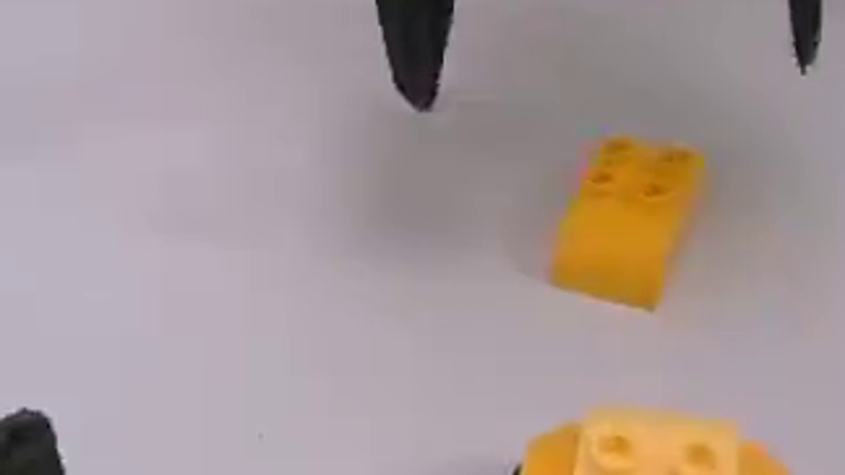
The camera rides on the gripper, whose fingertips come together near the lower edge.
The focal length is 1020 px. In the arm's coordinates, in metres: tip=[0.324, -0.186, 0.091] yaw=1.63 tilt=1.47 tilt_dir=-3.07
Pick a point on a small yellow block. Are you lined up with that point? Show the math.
Small yellow block: at (622, 220)
Where the gripper would land if lowered vertically: below the image
Error right in the image ≈ 0.009 m
Error up in the image ≈ 0.164 m
Image right, in the arm's axes = (cos(yaw), sin(yaw)) = (cos(1.63), sin(1.63)) = (-0.059, 0.998)
Image up, in the arm's axes = (-sin(yaw), cos(yaw)) = (-0.998, -0.059)
Move = error right · image right + error up · image up = 0.009 · (-0.059, 0.998) + 0.164 · (-0.998, -0.059) = (-0.164, -0.001) m
Target = tip + move = (0.324, -0.186) + (-0.164, -0.001) = (0.160, -0.187) m
Distance to move = √((-0.164)² + (-0.001)²) = 0.164 m
Lined up (within 0.02 m)? 0.164 ≥ 0.02, so no
